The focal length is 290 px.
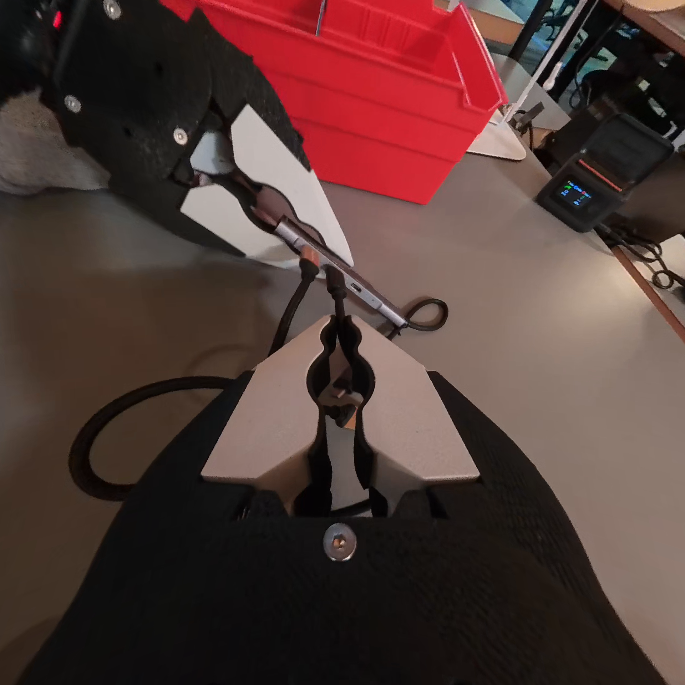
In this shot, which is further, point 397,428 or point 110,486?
point 110,486

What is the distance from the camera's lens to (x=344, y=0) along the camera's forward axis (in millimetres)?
303

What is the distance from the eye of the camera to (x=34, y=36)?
0.090m

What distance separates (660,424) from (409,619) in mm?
326

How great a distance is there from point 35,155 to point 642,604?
0.468 meters

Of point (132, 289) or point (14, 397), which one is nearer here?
point (14, 397)

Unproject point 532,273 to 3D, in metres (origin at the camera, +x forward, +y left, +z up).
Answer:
(0.294, -0.195, 0.071)

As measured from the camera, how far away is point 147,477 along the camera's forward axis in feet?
0.211

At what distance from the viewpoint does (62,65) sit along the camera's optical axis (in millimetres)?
119

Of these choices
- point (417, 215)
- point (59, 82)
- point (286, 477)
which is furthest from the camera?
point (417, 215)

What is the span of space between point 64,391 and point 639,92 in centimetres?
279.0

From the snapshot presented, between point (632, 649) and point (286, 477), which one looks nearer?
point (632, 649)

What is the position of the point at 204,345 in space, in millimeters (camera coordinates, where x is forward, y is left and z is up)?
(182, 87, -2)

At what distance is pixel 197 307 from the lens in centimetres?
19.2

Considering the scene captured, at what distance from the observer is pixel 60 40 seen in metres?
0.115

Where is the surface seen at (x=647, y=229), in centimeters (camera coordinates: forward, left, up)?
(38.9, -41.3, 15.2)

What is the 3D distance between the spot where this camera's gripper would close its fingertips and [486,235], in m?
0.238

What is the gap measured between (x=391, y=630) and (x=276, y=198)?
0.936ft

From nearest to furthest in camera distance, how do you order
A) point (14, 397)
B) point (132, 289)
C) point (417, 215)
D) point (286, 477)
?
point (286, 477)
point (14, 397)
point (132, 289)
point (417, 215)

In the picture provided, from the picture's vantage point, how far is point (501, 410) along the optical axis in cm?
21.2

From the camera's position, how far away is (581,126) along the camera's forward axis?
1.503 feet

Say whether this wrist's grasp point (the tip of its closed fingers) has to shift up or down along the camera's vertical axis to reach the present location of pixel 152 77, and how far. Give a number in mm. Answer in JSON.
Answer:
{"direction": "up", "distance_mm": 102}

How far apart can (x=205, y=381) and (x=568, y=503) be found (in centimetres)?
24.6

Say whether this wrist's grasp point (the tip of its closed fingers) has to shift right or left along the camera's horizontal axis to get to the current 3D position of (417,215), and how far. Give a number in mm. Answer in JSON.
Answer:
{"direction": "right", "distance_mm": 77}

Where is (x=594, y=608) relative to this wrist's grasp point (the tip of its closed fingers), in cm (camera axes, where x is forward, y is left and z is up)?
(-10.8, -4.0, -5.6)

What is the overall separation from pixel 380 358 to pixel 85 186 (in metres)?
0.263

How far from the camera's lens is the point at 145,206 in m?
0.154
